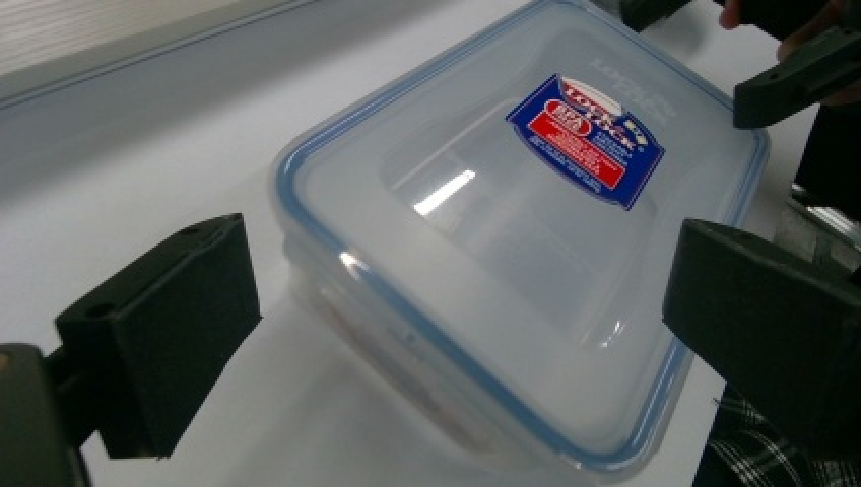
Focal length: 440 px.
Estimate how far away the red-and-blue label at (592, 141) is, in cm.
15.8
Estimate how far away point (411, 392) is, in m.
0.167
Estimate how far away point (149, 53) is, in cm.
21.1
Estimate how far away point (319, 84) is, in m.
0.237
